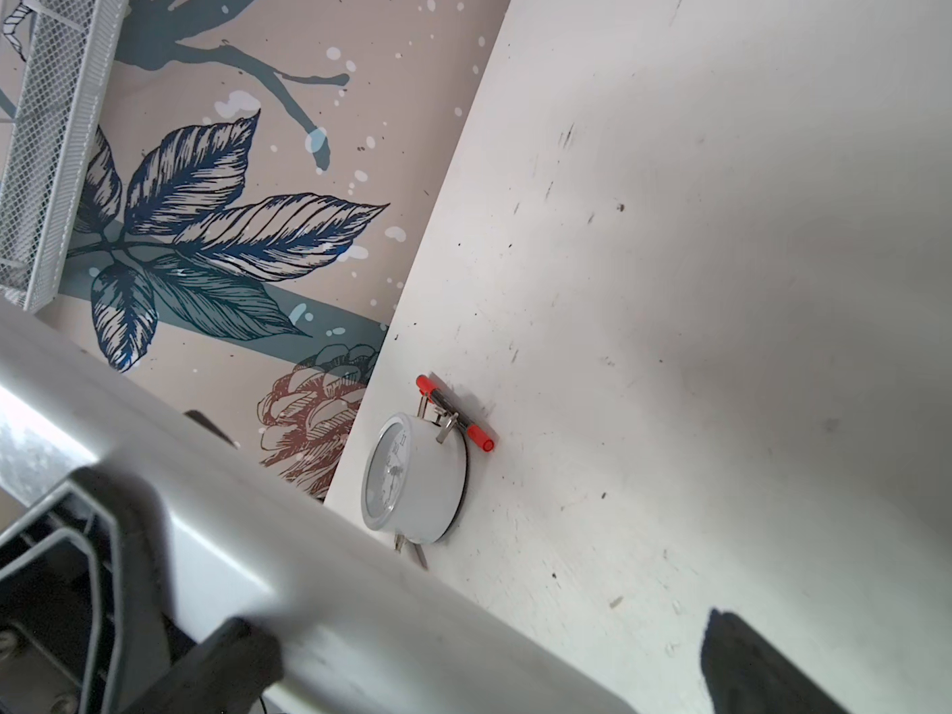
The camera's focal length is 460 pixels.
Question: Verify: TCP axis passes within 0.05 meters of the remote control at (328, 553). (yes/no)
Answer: Yes

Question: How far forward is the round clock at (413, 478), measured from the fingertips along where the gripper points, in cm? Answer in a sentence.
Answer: In the pointing direction, the distance still to close between the jaws and the round clock at (413, 478) is 18.0 centimeters.

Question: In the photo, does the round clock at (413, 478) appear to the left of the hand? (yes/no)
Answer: Yes

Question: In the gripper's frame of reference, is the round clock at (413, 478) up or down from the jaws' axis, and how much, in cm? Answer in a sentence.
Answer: In the gripper's frame, the vertical correction needed to align with the round clock at (413, 478) is 10.5 centimeters down.

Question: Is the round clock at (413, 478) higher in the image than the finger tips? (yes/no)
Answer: Yes.

